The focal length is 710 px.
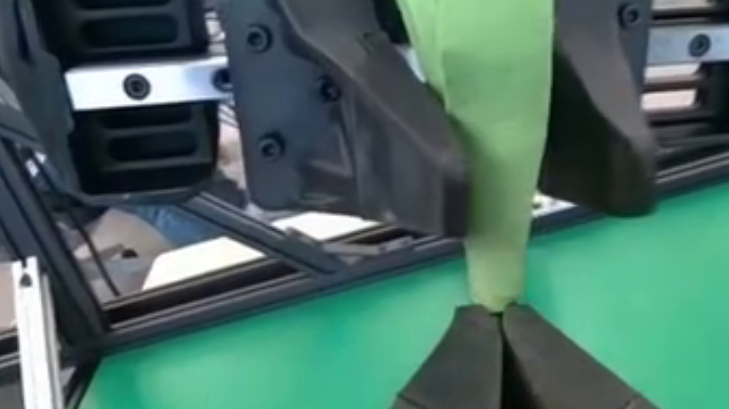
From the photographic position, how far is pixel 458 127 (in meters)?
0.12

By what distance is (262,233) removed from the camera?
23.77 inches

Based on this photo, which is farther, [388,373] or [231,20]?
[388,373]

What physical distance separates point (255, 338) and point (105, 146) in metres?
0.44

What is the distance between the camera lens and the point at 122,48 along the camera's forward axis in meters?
0.17

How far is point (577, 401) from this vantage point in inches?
2.83

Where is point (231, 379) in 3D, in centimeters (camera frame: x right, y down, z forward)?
(-10.2, 13.7, 55.5)

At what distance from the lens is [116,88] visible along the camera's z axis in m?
0.17

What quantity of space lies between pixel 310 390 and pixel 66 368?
25.1cm

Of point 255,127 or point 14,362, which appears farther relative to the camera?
point 14,362

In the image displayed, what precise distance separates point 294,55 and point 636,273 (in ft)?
1.44

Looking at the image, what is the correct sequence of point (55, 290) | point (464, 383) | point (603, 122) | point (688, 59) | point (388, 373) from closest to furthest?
point (464, 383) → point (603, 122) → point (688, 59) → point (388, 373) → point (55, 290)

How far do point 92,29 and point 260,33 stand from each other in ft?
0.14

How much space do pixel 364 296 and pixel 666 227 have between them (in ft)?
0.86

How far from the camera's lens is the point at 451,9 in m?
0.11

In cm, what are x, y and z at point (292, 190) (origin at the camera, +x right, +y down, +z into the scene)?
(-1.6, -0.3, 16.7)

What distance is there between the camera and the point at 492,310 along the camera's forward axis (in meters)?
0.11

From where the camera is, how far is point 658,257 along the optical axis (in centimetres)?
53.0

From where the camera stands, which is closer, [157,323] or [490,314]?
[490,314]

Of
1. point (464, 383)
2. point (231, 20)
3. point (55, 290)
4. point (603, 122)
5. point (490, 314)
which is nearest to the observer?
point (464, 383)

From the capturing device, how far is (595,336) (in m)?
0.47

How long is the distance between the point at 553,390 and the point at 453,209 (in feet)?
0.14

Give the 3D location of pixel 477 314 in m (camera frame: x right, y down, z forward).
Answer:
(0.017, 0.016, 0.101)
